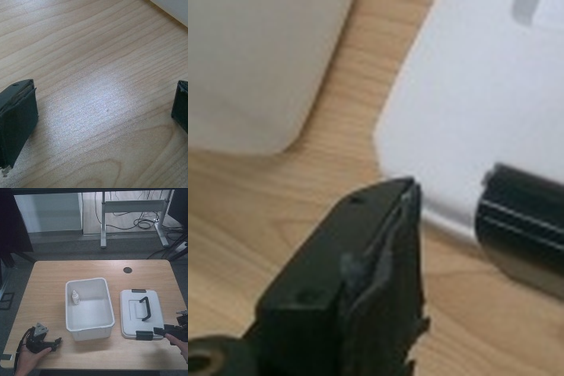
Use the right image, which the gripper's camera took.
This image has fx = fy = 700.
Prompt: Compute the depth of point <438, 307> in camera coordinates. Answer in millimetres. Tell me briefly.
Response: The estimated depth of point <438, 307> from the camera is 232 mm.

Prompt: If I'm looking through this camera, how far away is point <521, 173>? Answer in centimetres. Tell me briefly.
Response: The camera is separated from point <521, 173> by 19.5 cm.

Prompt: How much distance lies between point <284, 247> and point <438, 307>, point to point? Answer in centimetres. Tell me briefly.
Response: The direct distance between point <284, 247> and point <438, 307> works out to 7.6 cm.

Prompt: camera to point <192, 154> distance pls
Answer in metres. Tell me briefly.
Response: Along the camera's viewing axis, point <192, 154> is 0.336 m out.

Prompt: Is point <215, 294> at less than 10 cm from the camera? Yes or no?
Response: no

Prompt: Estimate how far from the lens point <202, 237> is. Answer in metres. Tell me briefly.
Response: Seen from the camera, point <202, 237> lies at a depth of 0.313 m.

